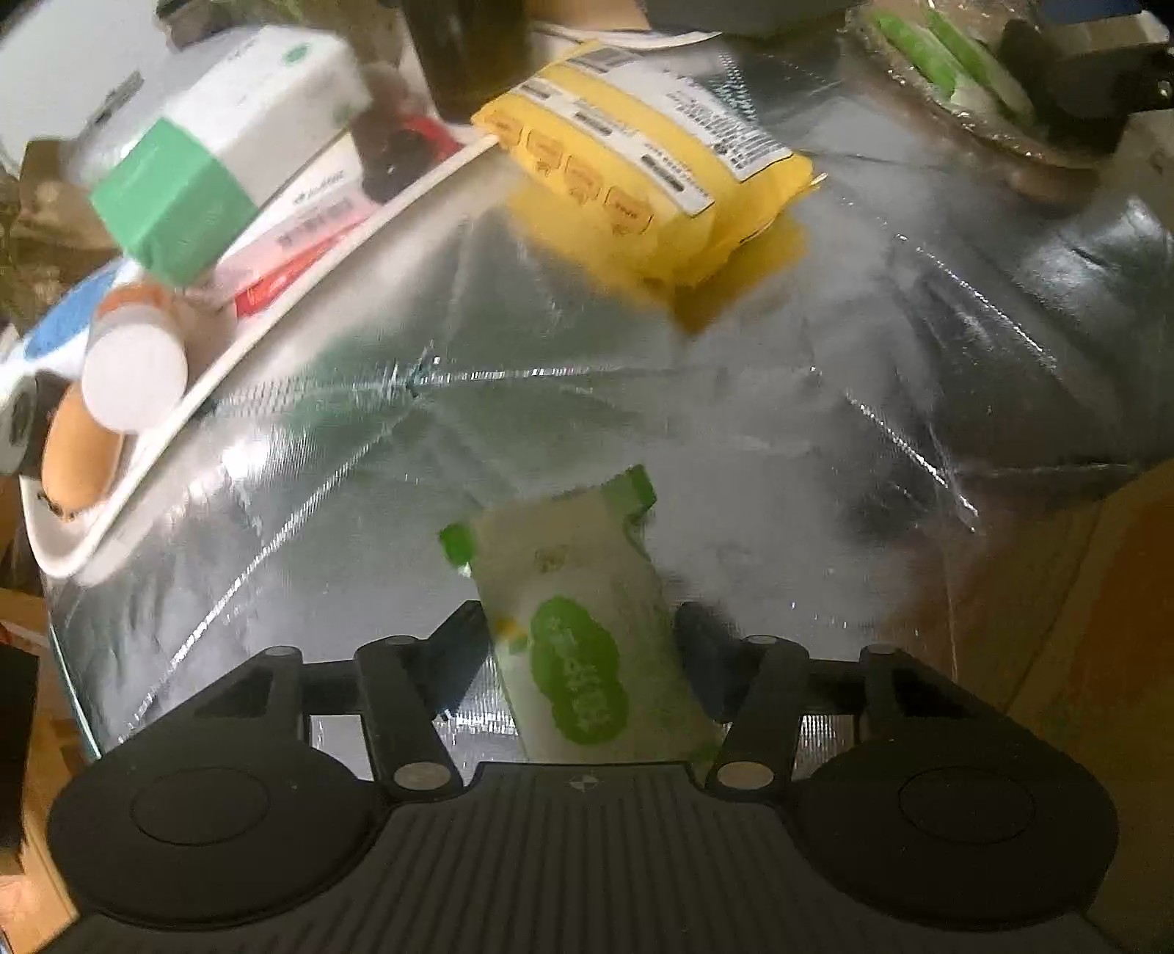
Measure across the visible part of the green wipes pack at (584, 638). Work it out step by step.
True size ≈ 4.6 cm
Edge pixels: (497, 664), (668, 614)
Apparent size = sqrt((668 - 497)^2 + (664 - 614)^2) = 178 px
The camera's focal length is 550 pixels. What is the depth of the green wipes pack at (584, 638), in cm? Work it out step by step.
Distance from the camera = focal length * true size / apparent size = 550 * 4.6 / 178 = 14.2 cm
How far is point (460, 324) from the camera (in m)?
0.21
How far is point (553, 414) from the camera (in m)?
0.19
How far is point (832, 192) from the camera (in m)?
0.21
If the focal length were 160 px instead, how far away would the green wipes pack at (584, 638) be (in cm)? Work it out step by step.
Distance from the camera = focal length * true size / apparent size = 160 * 4.6 / 178 = 4.1 cm
